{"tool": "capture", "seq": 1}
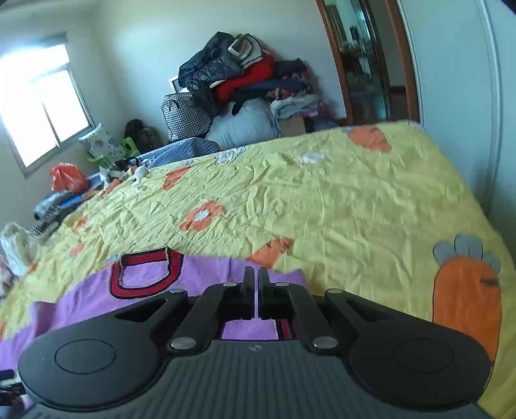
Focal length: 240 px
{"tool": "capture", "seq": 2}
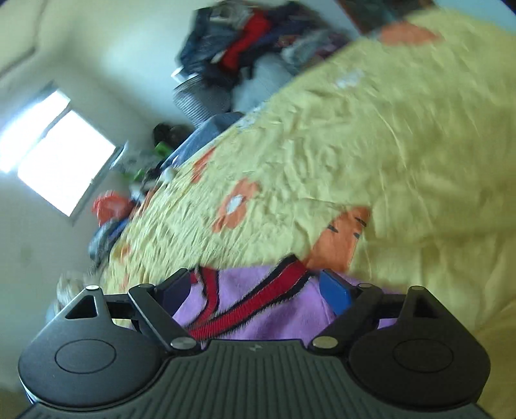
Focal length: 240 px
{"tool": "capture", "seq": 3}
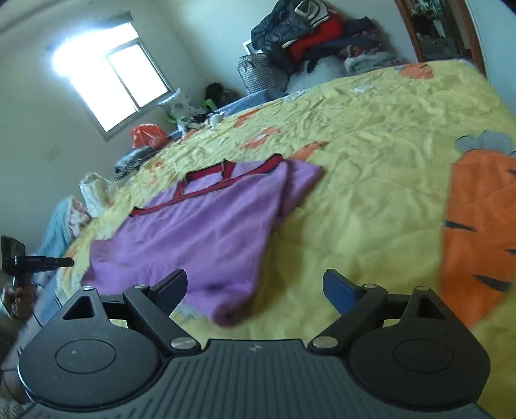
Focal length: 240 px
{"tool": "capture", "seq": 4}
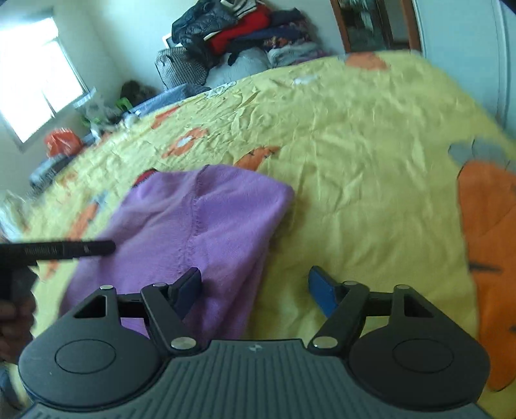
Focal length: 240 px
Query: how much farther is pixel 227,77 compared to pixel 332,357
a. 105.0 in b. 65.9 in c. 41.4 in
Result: b
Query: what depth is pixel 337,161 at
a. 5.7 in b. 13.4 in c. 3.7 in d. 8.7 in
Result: d
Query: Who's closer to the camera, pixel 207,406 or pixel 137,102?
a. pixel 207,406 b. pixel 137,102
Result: a
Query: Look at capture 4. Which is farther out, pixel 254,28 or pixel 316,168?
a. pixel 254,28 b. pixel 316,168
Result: a
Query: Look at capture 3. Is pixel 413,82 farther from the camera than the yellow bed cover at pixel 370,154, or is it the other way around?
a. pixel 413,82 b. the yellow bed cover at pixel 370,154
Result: a
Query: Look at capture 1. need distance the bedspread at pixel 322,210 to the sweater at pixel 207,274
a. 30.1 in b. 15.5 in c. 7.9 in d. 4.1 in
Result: c
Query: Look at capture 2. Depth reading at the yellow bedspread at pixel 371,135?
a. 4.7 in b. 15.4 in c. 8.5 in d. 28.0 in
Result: c
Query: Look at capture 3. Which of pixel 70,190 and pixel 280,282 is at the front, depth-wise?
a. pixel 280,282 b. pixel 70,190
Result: a
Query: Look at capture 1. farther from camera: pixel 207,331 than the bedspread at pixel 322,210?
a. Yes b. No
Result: b
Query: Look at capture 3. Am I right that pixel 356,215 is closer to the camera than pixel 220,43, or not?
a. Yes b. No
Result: a
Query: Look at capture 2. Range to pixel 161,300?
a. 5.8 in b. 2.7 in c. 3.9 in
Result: c
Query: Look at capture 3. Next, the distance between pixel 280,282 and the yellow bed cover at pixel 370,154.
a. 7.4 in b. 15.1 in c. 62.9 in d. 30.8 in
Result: a
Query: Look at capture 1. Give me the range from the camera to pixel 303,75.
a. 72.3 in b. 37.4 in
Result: a
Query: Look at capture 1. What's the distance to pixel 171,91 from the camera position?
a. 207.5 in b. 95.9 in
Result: b
